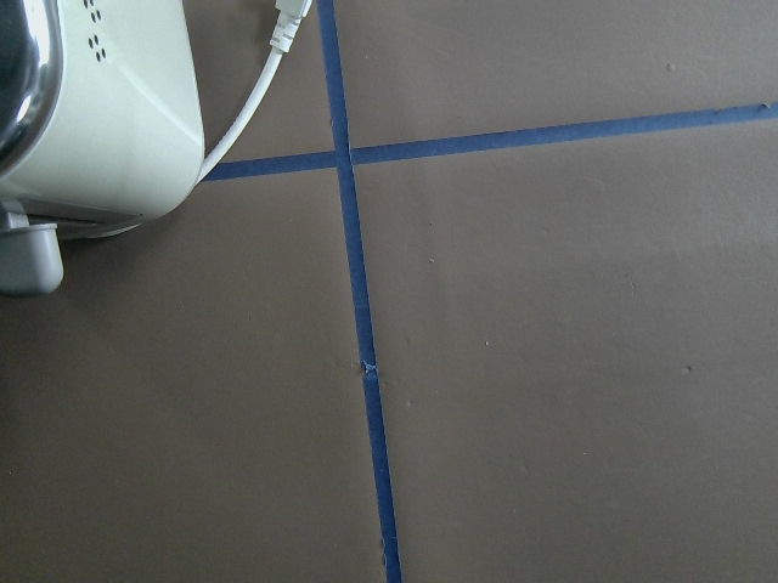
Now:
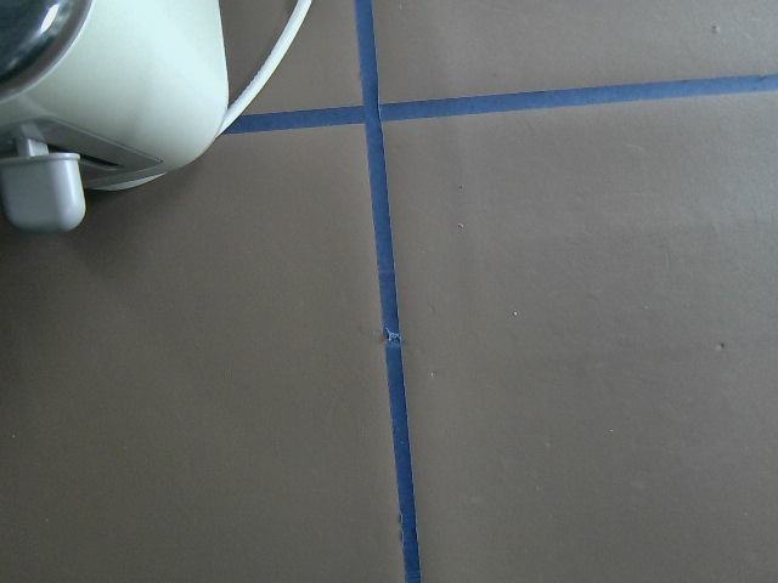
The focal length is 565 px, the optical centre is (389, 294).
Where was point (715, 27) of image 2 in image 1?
[669, 65]
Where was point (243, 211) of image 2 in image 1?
[223, 254]
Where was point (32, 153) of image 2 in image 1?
[12, 226]
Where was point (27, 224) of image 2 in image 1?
[9, 290]
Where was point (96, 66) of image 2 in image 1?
[68, 147]
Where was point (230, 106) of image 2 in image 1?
[208, 155]
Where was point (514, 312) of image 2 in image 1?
[486, 342]
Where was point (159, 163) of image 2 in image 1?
[139, 216]
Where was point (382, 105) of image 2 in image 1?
[352, 149]
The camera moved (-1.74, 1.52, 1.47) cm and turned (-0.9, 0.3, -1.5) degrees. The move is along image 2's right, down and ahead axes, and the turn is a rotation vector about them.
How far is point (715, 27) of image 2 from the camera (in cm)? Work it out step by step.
In image 1: (669, 65)
Lens distortion: small
Without the rotation = (669, 65) rotated by (0.9, -0.3, 1.5) degrees = (673, 63)
Shift in x = 673 − 715 = -42 px
Pixels from centre = 673 − 389 = 284 px
Depth = (focal length × move right − pixels from centre × move ahead) ÷ shift = (565 × (-1.74) − 284 × 1.47) ÷ (-42) = (-983.1 − 417.48) ÷ (-42) = -1400.58 ÷ (-42) = 33.3 cm
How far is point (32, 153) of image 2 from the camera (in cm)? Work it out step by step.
In image 1: (12, 226)
Lens distortion: small
Without the rotation = (12, 226) rotated by (0.9, -0.3, 1.5) degrees = (9, 207)
Shift in y = 207 − 153 = 54 px
Pixels from centre = 207 − 294 = -87 px
Depth = (focal length × move down − pixels from centre × move ahead) ÷ shift = (565 × 1.52 − (-87) × 1.47) ÷ 54 = (858.8 − (-127.89)) ÷ 54 = 986.69 ÷ 54 = 18.3 cm
